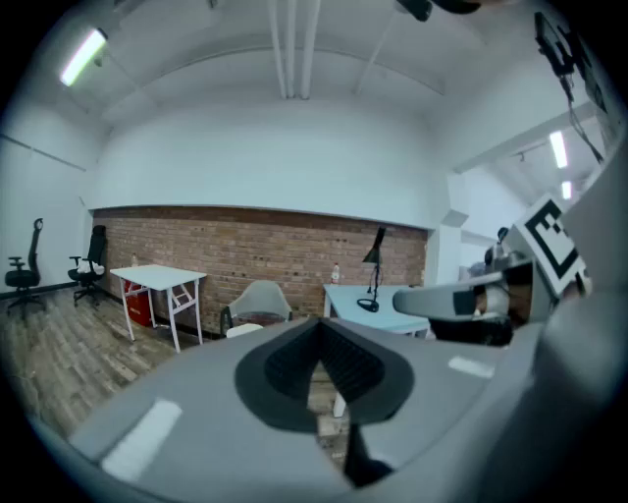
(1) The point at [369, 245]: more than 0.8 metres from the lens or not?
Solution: yes
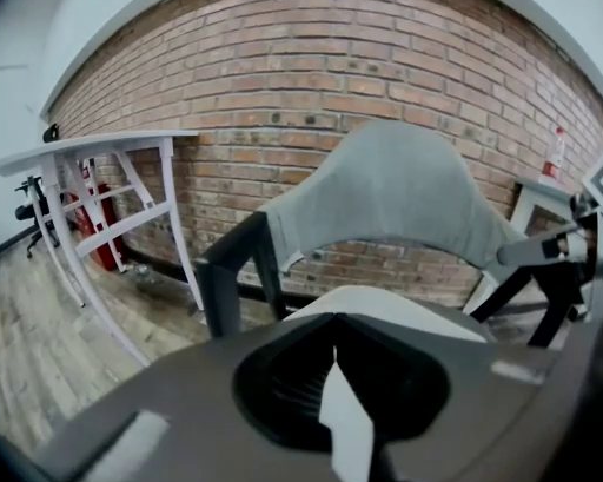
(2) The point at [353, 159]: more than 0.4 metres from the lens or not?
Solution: no
